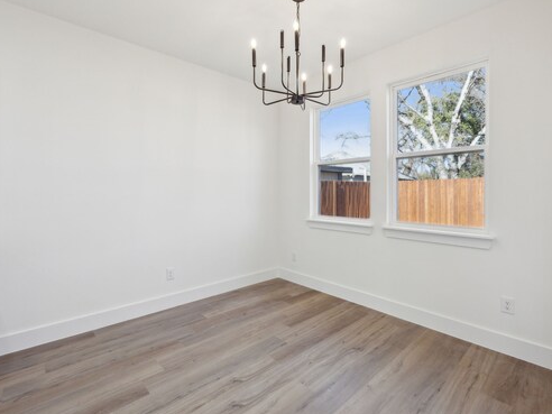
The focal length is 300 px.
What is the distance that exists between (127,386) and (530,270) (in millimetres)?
2948

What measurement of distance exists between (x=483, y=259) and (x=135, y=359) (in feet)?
9.37

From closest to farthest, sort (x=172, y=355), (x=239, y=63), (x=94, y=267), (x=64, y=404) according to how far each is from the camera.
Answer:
(x=64, y=404) < (x=172, y=355) < (x=94, y=267) < (x=239, y=63)

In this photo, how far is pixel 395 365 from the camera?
2.22m

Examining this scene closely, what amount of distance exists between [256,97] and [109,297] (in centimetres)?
290

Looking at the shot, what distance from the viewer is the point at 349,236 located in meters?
3.44

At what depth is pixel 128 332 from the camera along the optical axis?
2.83 meters

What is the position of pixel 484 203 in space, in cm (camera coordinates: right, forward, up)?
(173, 242, 3)

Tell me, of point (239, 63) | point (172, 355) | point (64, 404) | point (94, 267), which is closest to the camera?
point (64, 404)

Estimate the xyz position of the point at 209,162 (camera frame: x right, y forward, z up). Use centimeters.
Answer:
(-79, 365, 54)

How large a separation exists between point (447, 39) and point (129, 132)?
10.1ft

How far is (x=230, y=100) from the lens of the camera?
382cm

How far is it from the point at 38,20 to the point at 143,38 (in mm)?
778

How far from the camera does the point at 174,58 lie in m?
3.32

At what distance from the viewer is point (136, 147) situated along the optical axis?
10.2ft

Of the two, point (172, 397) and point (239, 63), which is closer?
point (172, 397)

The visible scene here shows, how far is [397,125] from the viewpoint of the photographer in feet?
10.0

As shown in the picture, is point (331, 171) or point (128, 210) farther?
point (331, 171)

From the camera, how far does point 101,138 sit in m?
2.89

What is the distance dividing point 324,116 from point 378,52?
984 mm

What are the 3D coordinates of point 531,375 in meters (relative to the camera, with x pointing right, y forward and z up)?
(1.76, 2.02, -1.16)

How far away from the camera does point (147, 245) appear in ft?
10.5

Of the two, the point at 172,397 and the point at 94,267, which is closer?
the point at 172,397
